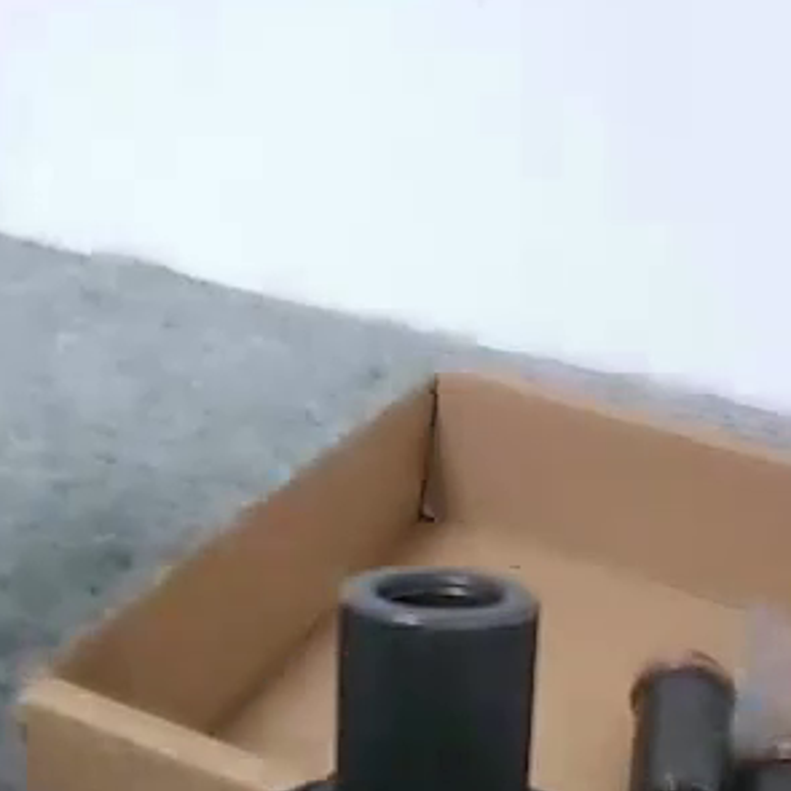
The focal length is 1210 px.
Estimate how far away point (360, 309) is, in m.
0.461
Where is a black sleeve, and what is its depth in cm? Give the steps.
Pixel: (430, 730)
Edge pixels: (336, 771), (526, 778)
Span in pixels = √((526 − 336)² + (778 − 771)²) = 190 px
Actual span ≈ 1.8 cm
Depth = focal length × actual span ÷ span in pixels = 1210 × 1.8 ÷ 190 = 11.5 cm
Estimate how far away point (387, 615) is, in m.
0.107
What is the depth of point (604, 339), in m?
0.435
